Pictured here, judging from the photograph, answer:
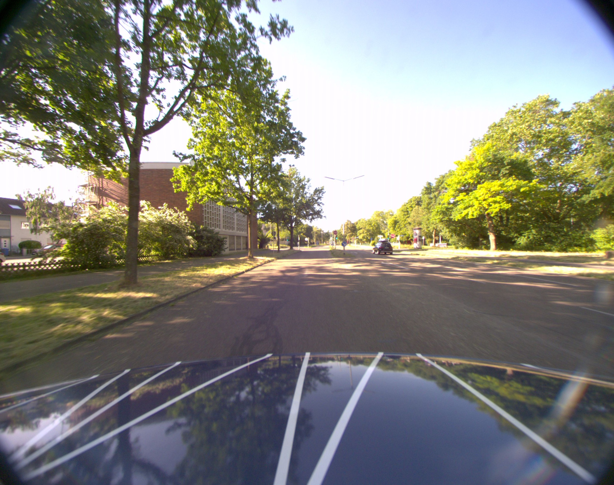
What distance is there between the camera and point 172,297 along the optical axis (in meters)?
6.61

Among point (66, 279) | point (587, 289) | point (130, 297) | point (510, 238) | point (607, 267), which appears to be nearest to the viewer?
point (130, 297)

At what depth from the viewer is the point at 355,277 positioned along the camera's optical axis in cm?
1003

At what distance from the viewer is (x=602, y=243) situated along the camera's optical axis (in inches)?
723

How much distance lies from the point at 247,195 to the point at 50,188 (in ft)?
125

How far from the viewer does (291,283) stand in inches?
351

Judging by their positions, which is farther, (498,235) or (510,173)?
(498,235)

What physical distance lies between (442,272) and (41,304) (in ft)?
51.6

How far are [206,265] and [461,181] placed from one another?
2721 cm

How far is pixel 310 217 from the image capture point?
137 ft

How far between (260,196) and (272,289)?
14577 mm

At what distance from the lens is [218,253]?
2386cm

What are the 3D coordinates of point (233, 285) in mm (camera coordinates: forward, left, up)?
(9140, 3150, -1697)

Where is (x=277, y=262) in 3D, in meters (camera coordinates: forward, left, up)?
(19.20, 2.77, -1.53)

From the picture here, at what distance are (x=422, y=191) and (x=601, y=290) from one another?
2800 centimetres

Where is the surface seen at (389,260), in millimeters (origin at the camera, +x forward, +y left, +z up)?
(19538, -7331, -1399)

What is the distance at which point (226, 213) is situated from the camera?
101ft

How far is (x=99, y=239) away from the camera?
41.0 ft

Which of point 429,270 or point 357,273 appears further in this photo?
point 429,270

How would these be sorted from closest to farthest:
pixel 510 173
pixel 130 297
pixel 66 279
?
pixel 130 297 < pixel 66 279 < pixel 510 173

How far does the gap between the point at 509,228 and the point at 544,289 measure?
2987 centimetres

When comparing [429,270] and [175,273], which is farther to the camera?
[429,270]

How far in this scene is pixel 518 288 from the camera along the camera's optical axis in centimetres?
789
